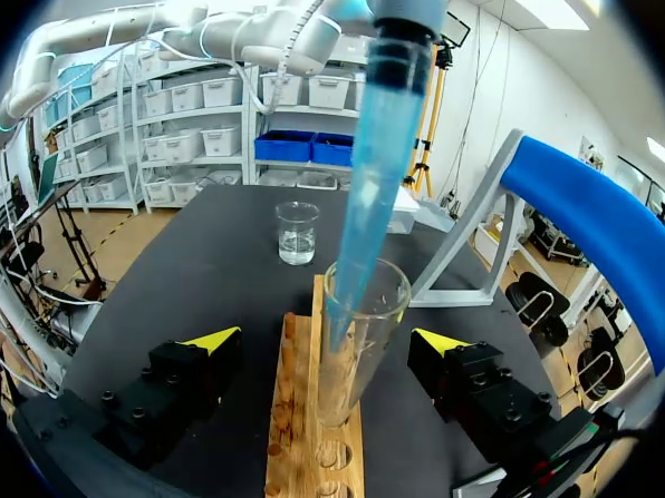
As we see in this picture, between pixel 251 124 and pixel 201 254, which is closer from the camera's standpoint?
pixel 201 254

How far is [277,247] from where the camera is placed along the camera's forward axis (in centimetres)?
40.4

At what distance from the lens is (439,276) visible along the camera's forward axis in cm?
38.6

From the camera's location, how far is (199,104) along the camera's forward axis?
142.4 cm

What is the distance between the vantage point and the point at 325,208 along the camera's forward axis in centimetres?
54.4

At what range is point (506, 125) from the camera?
1853 mm

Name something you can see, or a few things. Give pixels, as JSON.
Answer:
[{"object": "slotted wooden rack", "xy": [301, 469]}, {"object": "clear glass test tube", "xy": [352, 357]}]

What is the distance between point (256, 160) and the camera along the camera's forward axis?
1.619m

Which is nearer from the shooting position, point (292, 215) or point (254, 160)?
point (292, 215)

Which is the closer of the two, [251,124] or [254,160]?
[251,124]

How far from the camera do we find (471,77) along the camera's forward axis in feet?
5.198

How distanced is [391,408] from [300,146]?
1.639 metres

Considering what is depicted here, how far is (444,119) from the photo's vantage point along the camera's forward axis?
1.887 meters

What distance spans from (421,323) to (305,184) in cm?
179.6

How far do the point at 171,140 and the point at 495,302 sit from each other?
207.5 cm

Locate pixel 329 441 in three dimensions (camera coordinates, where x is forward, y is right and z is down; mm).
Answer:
(118, -1, 129)

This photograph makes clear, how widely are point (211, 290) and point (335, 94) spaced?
1501 mm

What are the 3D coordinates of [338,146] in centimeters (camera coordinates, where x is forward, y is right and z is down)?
(154.2, 4.5, -71.9)
